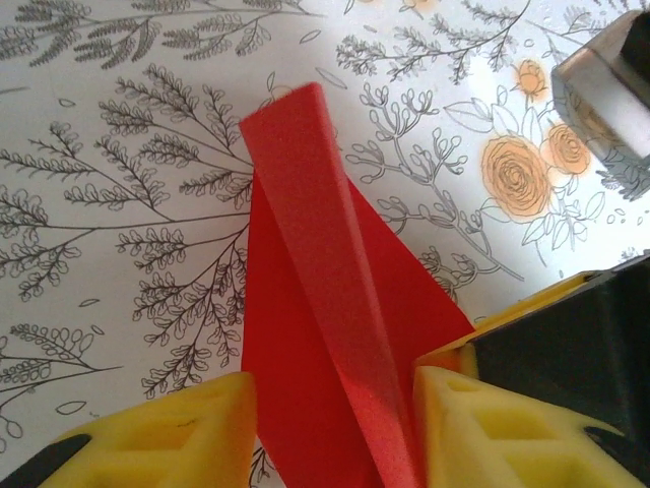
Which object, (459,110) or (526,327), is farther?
(459,110)

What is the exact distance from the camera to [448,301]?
0.144 m

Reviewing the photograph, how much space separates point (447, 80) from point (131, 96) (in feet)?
0.419

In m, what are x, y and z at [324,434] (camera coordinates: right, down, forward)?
(-0.001, 0.056, 0.116)

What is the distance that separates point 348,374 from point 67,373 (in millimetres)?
76

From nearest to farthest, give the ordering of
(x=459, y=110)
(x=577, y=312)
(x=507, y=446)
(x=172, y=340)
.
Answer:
(x=507, y=446), (x=577, y=312), (x=172, y=340), (x=459, y=110)

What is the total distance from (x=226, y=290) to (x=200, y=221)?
2.3 centimetres

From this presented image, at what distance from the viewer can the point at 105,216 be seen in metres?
0.116

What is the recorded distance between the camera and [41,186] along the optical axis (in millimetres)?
111

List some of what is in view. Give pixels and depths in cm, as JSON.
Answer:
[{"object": "red paper", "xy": [305, 234], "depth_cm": 10.9}]

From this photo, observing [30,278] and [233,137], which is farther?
[233,137]

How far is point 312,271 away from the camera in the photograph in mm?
110

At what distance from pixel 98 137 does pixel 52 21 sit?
4.0cm

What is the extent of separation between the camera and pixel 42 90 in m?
0.116

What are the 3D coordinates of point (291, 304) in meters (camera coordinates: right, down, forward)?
(-0.011, 0.018, 0.119)

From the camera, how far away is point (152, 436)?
0.072 m

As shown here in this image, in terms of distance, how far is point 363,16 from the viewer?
0.541 feet

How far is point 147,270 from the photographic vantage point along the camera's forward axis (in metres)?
0.117
